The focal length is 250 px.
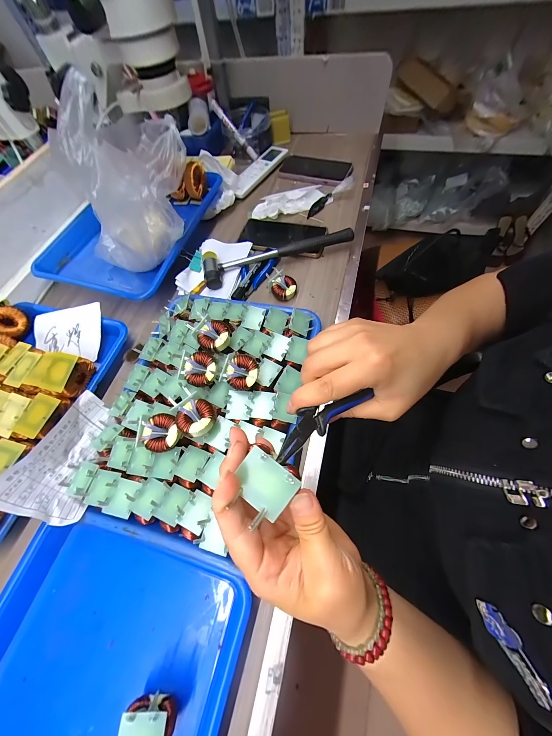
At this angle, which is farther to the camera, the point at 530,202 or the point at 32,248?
the point at 530,202

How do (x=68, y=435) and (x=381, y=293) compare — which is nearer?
(x=68, y=435)

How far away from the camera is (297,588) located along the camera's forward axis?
144mm

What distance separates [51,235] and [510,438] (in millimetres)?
759

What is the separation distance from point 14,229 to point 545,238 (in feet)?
6.19

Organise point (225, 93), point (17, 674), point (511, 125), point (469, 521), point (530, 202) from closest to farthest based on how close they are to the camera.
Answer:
point (469, 521), point (17, 674), point (225, 93), point (511, 125), point (530, 202)

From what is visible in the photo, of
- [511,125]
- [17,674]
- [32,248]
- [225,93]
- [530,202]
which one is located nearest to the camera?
[17,674]

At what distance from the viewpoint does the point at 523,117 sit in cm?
94.9

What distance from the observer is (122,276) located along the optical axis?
45.3 centimetres

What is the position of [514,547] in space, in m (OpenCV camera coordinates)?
(0.148, 0.111, 0.155)

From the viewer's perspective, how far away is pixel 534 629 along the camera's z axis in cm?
13.5

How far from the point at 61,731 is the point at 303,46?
1647mm

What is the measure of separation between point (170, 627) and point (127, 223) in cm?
47.6

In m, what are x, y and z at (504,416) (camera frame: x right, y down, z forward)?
(0.167, 0.036, 0.182)

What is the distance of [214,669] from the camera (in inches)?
9.21

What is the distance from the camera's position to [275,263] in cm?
45.0

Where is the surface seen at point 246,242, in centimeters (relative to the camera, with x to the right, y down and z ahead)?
(-5.5, -23.0, 45.8)

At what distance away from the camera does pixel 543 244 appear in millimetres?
1160

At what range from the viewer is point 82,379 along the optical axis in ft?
1.16

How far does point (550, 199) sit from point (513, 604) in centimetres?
162.8

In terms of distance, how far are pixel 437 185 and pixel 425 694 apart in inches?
67.01

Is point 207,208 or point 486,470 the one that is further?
point 207,208

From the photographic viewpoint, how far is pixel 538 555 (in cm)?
14.6
